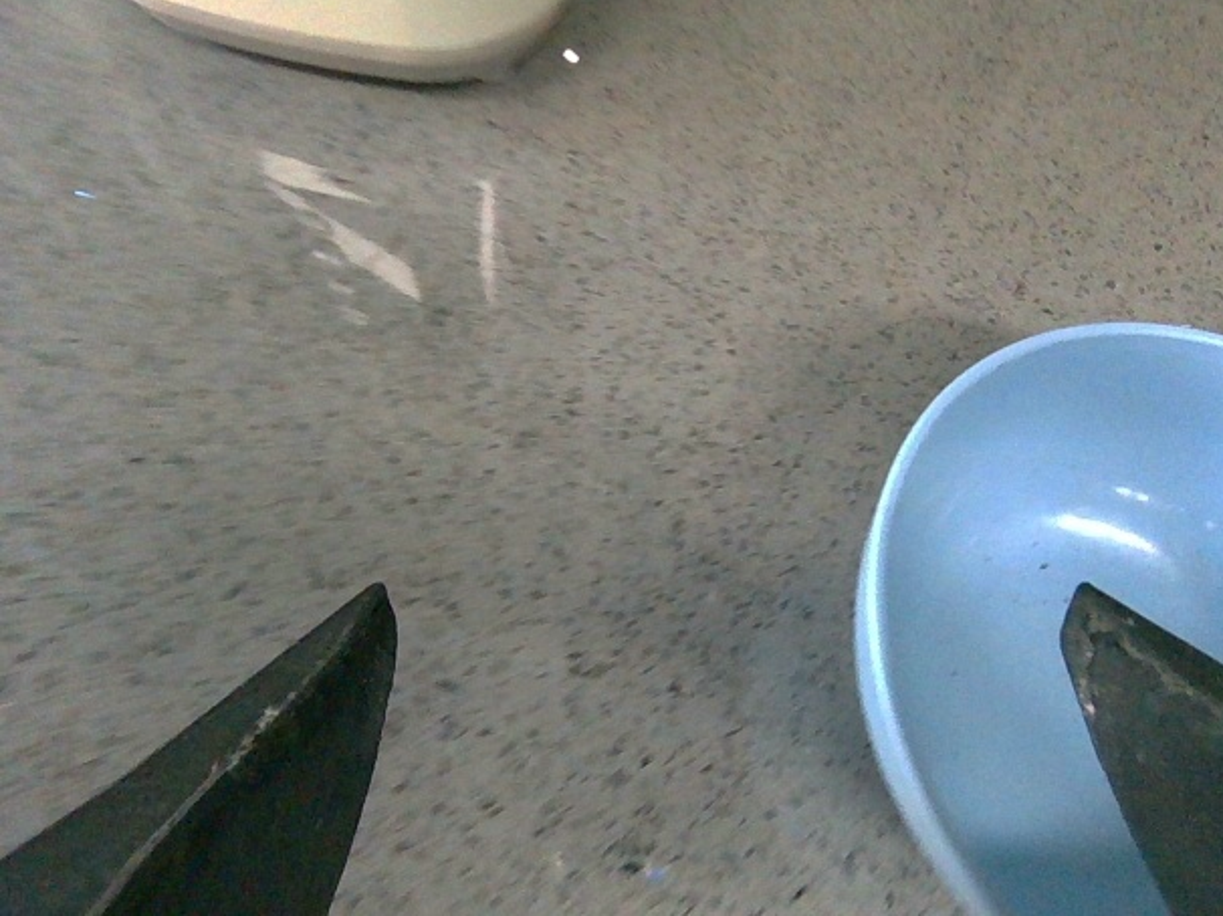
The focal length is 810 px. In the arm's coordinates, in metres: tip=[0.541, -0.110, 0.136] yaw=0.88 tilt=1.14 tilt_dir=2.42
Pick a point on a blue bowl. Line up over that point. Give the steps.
Blue bowl: at (1115, 456)
Spot straight below the gripper: (651, 768)
Offset right in the image ~ 0.102 m
Offset up in the image ~ 0.063 m
Image right, in the arm's axes = (cos(yaw), sin(yaw)) = (cos(0.88), sin(0.88)) = (0.637, 0.771)
Image up, in the arm's axes = (-sin(yaw), cos(yaw)) = (-0.771, 0.637)
Move = offset right * image right + offset up * image up = 0.102 * (0.637, 0.771) + 0.063 * (-0.771, 0.637) = (0.016, 0.119) m
Target = tip + move = (0.541, -0.110) + (0.016, 0.119) = (0.557, 0.009) m
Length of the move = sqrt(0.016**2 + 0.119**2) = 0.120 m
Lined up to begin with (within 0.02 m)? 0.120 >= 0.02, so no
